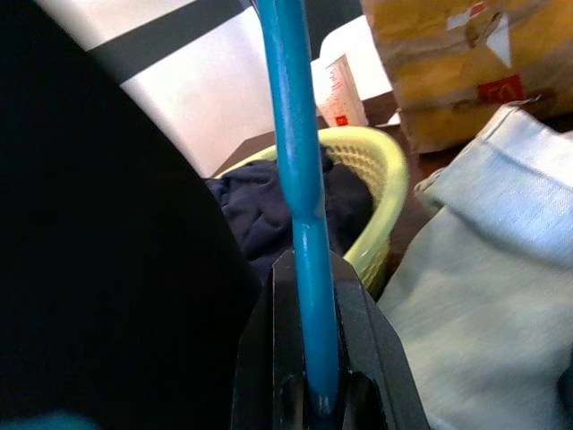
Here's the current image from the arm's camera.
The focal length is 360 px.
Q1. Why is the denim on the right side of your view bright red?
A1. It's light blue, not red.

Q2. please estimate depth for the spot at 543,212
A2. 20.8 centimeters.

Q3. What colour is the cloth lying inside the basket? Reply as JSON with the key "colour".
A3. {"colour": "dark navy"}

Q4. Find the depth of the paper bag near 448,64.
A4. 31.4 centimeters.

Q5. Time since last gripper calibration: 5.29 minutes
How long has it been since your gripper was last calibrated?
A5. It has been 5.29 minutes since my gripper was last calibrated.

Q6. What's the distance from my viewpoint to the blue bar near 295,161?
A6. 5.9 centimeters.

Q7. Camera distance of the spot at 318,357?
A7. 6.1 centimeters.

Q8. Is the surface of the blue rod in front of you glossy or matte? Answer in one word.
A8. Glossy

